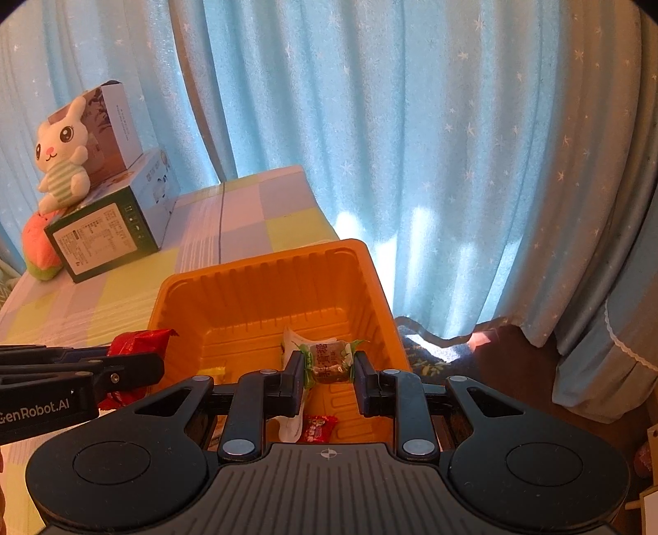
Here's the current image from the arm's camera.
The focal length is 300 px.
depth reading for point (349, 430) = 230mm.
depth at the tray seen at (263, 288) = 310mm.
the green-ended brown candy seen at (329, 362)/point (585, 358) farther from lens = Point (585, 358).
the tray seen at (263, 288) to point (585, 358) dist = 1061mm.
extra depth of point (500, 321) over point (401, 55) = 601mm.
